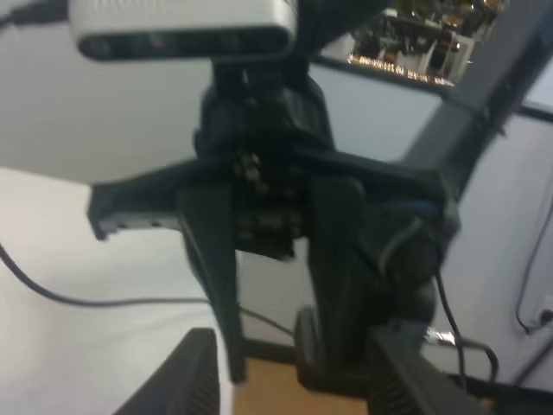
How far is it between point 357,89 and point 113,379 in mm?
1548

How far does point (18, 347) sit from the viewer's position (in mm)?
405

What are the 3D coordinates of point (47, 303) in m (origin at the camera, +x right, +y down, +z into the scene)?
(-0.202, 0.080, 0.459)

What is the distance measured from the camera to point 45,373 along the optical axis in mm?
392

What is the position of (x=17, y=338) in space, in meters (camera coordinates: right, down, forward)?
(-0.206, 0.099, 0.413)

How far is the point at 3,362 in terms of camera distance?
39.0cm

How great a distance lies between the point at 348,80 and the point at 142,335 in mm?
1470

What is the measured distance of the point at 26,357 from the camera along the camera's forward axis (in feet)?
1.314

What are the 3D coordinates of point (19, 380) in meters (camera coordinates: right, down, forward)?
(-0.188, 0.122, 0.380)

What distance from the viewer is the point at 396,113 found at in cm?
189.3

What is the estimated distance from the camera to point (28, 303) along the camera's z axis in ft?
1.476

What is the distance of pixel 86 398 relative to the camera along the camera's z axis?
38.6 centimetres

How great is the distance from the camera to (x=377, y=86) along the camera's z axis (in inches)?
71.59

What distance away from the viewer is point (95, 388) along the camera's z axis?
1.297 feet
